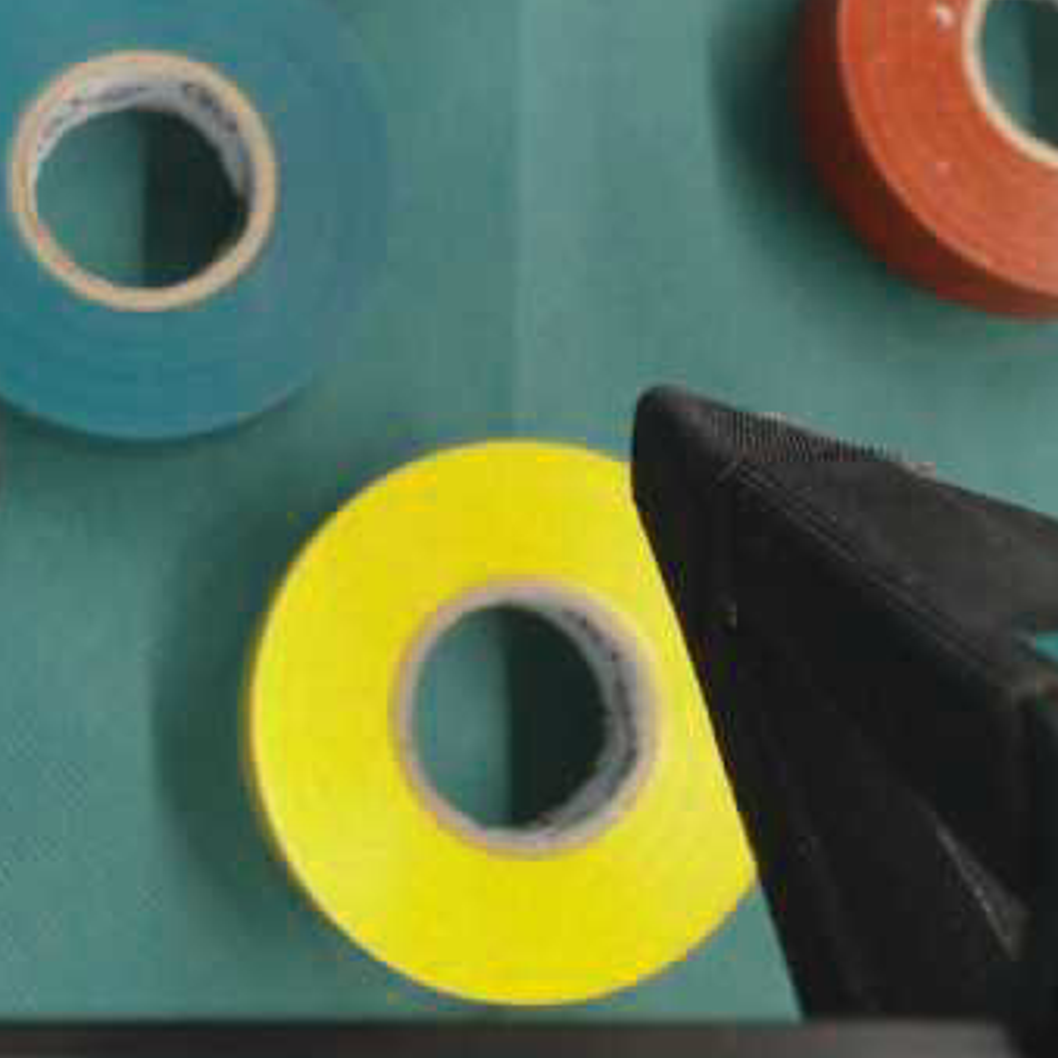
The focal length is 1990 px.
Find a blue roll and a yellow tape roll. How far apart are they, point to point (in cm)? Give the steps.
Blue roll: at (82, 32), depth ≈ 27.7 cm
Yellow tape roll: at (575, 906), depth ≈ 26.1 cm
Offset across the image ≈ 13.5 cm
Depth offset = 27.7 - 26.1 = 1.6 cm
Total distance = √(offset across the image² + depth offset²) = √(13.5² + 1.6²) = 13.6 cm
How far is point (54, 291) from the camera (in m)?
0.269
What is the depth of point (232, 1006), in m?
0.272
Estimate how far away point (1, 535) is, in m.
0.279
